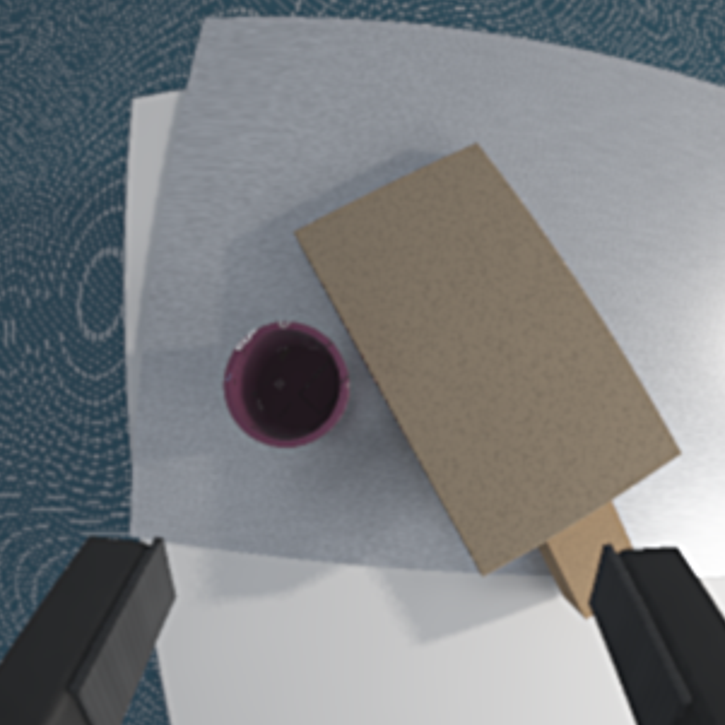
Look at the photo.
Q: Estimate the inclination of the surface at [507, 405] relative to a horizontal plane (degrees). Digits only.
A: 12
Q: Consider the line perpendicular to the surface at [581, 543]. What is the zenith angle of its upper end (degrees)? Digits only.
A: 0
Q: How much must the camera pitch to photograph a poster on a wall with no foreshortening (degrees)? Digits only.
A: 86
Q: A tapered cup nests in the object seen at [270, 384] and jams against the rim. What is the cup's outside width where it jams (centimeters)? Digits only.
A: 5.1
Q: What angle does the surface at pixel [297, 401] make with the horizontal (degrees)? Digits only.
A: 0
